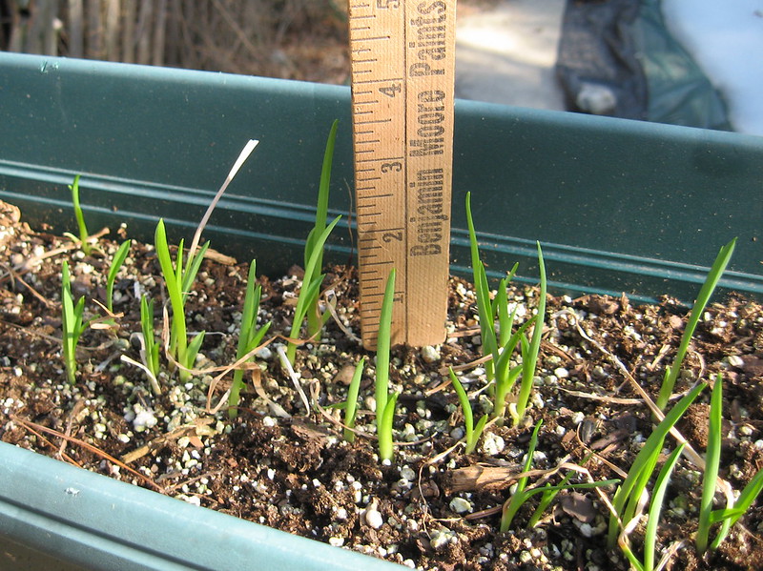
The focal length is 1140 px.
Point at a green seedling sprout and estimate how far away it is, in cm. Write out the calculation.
Location: (315, 259)
Edges: (292, 362), (334, 122)
Apparent size = sqrt((334 - 292)^2 + (362 - 122)^2) = 244 px
Physical size: about 8.7 cm
Distance = focal length * physical size / apparent size = 1140 * 8.7 / 244 = 40.6 cm
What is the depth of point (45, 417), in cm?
41.7
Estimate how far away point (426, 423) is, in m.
0.41
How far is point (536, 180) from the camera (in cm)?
43.6
